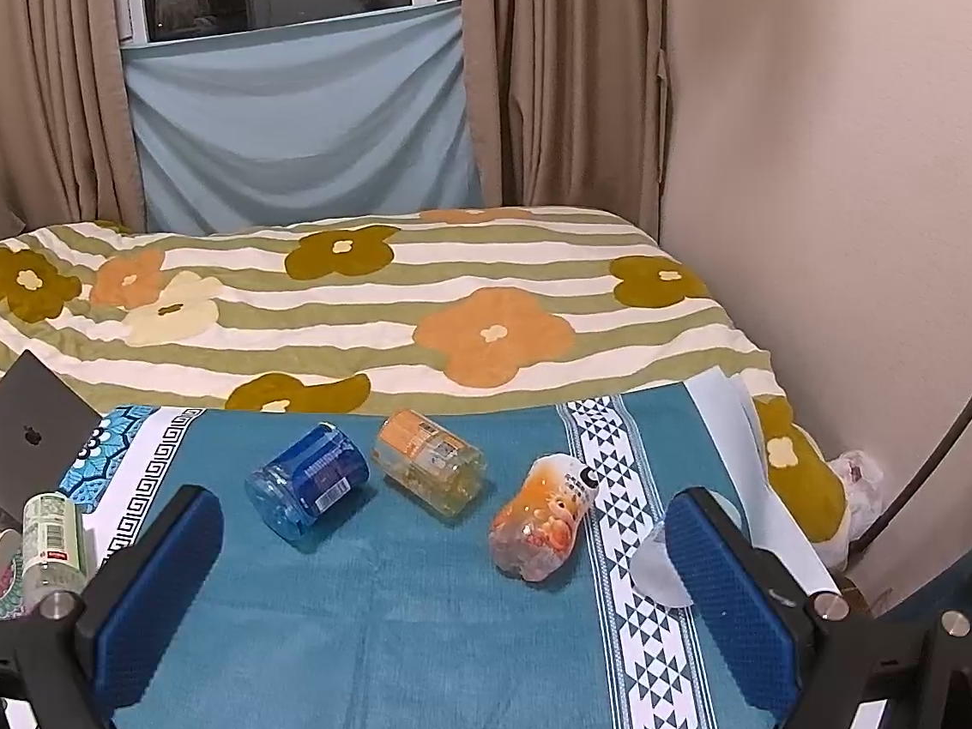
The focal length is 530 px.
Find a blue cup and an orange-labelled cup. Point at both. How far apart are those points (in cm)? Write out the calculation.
Blue cup: at (310, 483), depth ≈ 38.4 cm
Orange-labelled cup: at (431, 461), depth ≈ 39.5 cm
Gap in the image plane ≈ 9.3 cm
Depth gap = 39.5 - 38.4 = 1.1 cm
Total distance = sqrt(gap in the image plane^2 + depth gap^2) = sqrt(9.3^2 + 1.1^2) = 9.4 cm
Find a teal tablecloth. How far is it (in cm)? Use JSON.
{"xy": [405, 684], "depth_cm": 29.6}
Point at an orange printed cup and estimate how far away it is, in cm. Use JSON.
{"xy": [546, 517], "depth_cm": 34.1}
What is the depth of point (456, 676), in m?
0.301
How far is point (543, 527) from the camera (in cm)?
33.5
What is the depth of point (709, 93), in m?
1.065
